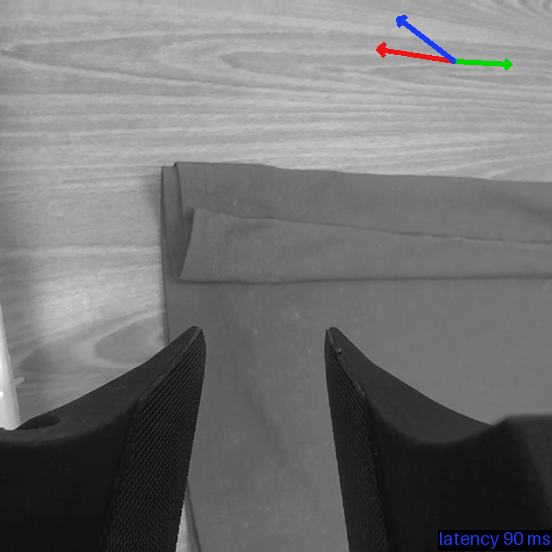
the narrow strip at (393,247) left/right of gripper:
right
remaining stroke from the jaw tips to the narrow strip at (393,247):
0.134 m
